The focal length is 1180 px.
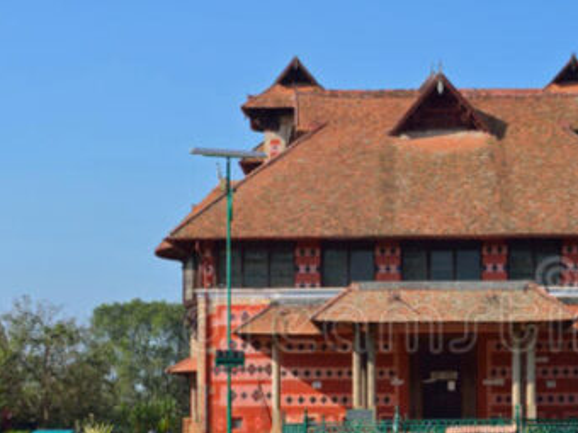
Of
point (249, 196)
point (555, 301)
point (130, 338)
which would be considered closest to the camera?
point (555, 301)

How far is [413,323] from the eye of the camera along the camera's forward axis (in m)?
27.1

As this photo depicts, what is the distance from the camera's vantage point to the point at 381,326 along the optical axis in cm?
2812

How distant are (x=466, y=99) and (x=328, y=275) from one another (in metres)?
8.87

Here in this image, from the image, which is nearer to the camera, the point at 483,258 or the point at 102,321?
the point at 483,258

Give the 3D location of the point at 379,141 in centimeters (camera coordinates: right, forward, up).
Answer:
(270, 3534, 222)

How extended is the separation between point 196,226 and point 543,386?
10.1 metres

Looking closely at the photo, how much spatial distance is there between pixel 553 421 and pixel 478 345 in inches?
285

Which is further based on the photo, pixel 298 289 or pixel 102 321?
pixel 102 321

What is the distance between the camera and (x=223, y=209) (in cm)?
3259

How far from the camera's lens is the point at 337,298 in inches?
1138

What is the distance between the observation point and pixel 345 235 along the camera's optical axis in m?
30.9

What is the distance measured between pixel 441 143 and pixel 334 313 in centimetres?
923

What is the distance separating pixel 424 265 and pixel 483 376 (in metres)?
3.40

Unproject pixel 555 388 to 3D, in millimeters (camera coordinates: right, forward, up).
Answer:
(7020, 30638, -4534)

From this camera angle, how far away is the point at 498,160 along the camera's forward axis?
1324 inches

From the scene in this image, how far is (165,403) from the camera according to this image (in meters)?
44.6

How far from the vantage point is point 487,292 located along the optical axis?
1158 inches

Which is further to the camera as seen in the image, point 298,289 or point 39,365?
point 39,365

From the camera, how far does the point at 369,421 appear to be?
24.1 metres

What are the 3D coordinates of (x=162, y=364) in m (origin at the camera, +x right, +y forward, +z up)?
(-7.70, 73.70, -9.08)

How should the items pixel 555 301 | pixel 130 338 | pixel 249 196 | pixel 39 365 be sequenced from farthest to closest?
pixel 130 338 > pixel 39 365 > pixel 249 196 > pixel 555 301

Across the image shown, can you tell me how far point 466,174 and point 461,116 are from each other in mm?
2640
